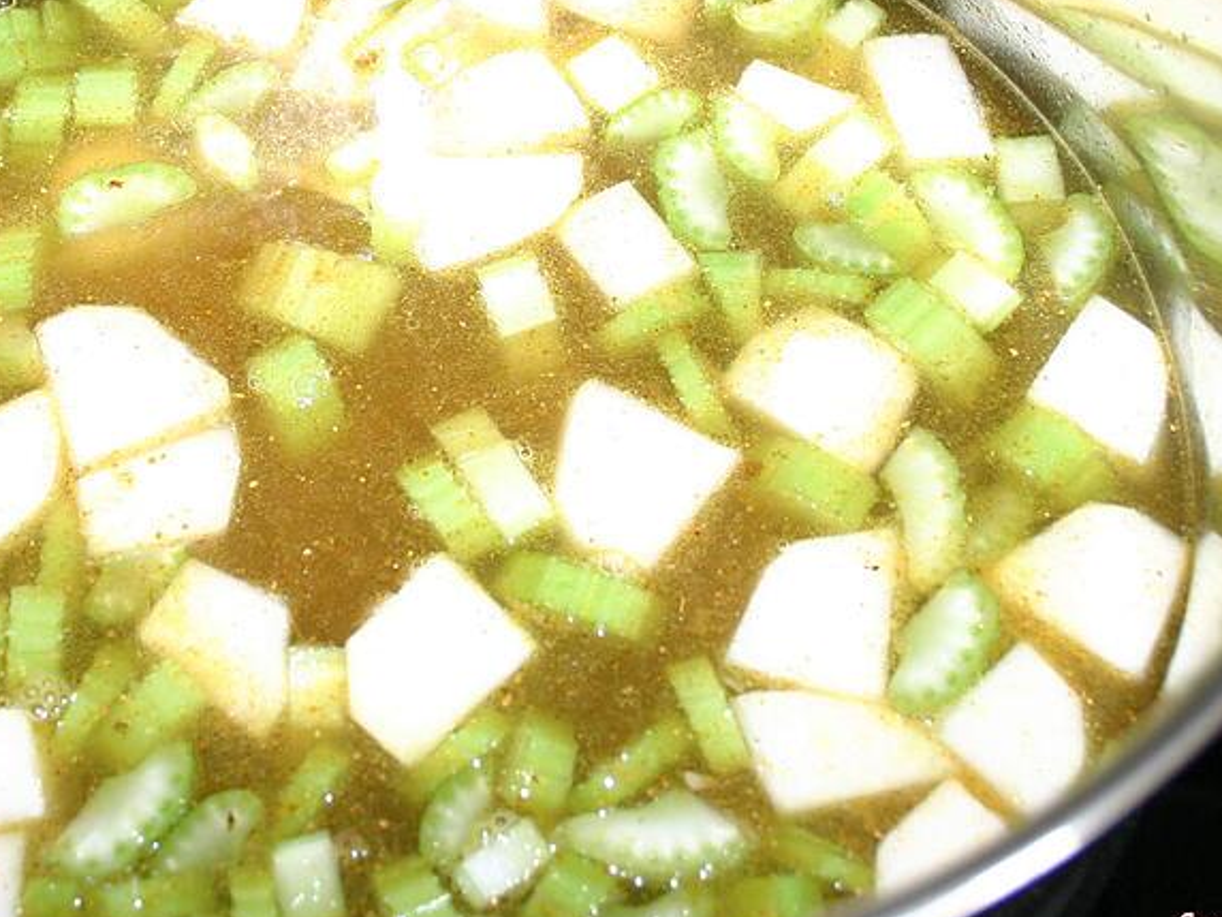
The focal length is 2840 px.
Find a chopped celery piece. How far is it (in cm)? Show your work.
Location: (661, 838)
Edges: (560, 834), (748, 841)
Span in the image = sqrt((748 - 560)^2 + (841 - 834)^2) = 188 px
Real span: about 2.5 cm
Distance = focal length * real span / span in the image = 2840 * 2.5 / 188 = 37.8 cm
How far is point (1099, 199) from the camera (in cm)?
45.4
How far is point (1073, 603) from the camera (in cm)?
39.9
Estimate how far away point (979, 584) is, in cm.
39.7
